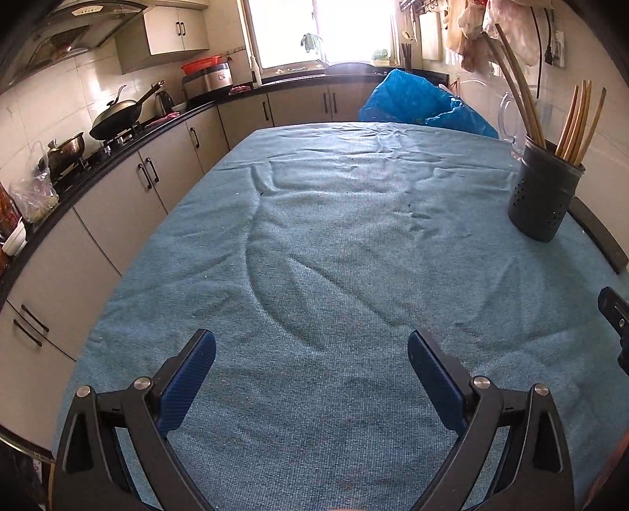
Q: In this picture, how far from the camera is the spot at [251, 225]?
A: Around 24.2 centimeters.
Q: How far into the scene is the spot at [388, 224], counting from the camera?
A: Around 21.9 centimeters.
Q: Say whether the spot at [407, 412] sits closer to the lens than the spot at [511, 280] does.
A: Yes.
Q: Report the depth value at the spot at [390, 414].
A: Around 11.0 centimeters.
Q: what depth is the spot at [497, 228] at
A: Around 20.0 centimeters.
